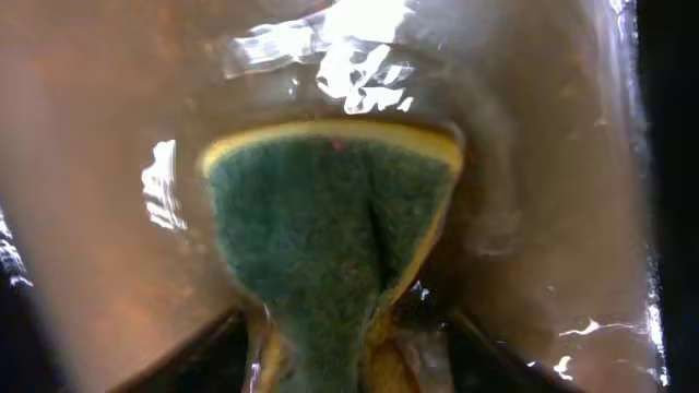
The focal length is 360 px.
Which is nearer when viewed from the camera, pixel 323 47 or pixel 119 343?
pixel 323 47

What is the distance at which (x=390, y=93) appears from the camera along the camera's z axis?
0.09m

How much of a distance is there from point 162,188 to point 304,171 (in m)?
0.04

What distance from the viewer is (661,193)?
87mm

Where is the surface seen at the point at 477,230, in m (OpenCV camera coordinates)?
(0.036, 0.010, 0.098)

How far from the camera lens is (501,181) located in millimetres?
94

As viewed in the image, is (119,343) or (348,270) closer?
(348,270)

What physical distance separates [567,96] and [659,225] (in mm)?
41

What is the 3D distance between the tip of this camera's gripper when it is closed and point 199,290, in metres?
0.05

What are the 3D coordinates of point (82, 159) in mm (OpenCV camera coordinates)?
(-75, -10, 99)

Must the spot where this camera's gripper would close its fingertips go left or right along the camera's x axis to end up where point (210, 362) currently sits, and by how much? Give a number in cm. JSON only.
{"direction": "left", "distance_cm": 2.6}

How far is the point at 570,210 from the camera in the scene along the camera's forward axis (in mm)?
94

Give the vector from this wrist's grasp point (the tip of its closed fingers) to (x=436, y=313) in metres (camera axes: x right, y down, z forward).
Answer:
(0.027, 0.000, 0.009)

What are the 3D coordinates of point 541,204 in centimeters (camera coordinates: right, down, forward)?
(5.2, 0.3, 9.4)

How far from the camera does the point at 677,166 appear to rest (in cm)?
8.4

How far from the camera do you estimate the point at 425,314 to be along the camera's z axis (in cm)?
10.4

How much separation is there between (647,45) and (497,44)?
0.03 metres

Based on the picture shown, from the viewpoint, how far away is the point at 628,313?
3.86 inches

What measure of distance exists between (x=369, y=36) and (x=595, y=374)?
116 mm

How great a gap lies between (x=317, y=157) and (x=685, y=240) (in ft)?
0.30

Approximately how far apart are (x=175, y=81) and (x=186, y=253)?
49 mm

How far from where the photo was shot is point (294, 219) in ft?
0.29

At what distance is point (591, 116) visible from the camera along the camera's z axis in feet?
0.29
